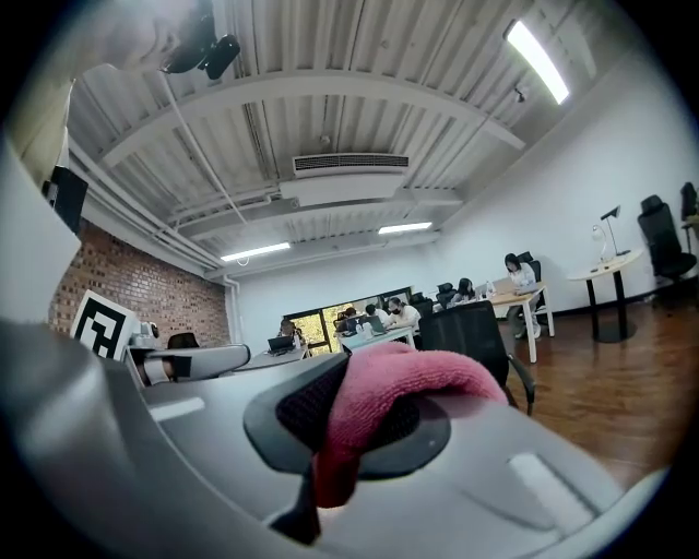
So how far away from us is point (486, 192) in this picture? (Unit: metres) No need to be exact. 2.4
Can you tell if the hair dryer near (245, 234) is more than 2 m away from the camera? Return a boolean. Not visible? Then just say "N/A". N/A
